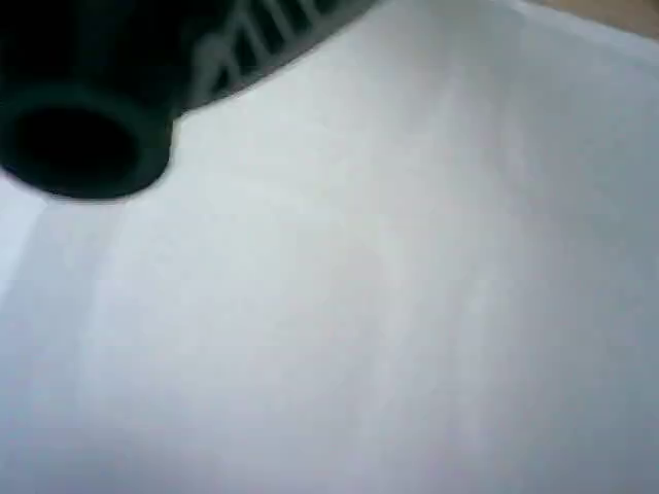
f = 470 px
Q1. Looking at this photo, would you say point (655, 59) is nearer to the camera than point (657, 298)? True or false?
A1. true

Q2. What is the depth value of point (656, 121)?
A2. 7.2 inches

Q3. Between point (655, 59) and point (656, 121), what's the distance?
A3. 1.0 inches

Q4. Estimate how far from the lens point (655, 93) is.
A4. 7.0 inches

